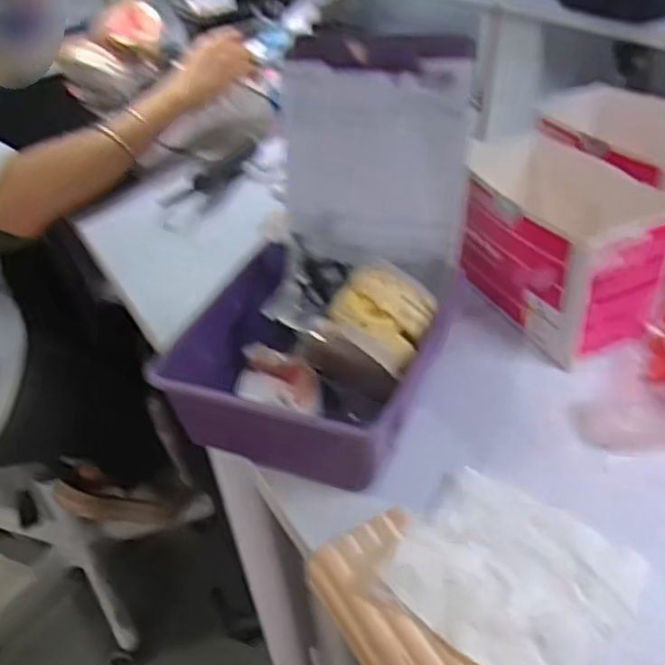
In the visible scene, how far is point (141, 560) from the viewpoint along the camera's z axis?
4.360ft

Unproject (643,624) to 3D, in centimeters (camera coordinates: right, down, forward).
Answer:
(15.6, 14.6, 35.3)

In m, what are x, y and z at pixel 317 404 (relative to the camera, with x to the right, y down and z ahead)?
(-0.010, 0.048, 0.471)

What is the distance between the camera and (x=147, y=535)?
4.368 ft

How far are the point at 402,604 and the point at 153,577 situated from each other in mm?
1089

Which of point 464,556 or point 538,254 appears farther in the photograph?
point 538,254

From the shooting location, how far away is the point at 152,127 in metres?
0.818

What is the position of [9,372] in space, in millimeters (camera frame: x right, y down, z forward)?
(-425, 53, 927)

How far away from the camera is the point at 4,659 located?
1304 millimetres

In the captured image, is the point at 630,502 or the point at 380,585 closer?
the point at 380,585

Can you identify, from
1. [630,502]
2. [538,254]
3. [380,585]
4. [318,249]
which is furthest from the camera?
[318,249]

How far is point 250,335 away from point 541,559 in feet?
0.841

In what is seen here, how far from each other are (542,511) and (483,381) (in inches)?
4.66

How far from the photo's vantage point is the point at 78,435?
1241mm

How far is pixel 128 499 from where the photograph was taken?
51.26 inches

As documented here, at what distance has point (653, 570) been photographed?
1.240 ft

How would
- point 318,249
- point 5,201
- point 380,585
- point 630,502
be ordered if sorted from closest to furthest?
point 380,585
point 630,502
point 318,249
point 5,201

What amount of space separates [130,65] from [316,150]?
0.694 m

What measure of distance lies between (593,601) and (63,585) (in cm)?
122.8

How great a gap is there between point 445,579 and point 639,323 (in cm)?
25.5

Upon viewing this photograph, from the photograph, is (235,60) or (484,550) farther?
(235,60)

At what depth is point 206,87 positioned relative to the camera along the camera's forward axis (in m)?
0.858

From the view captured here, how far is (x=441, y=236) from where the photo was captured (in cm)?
50.5
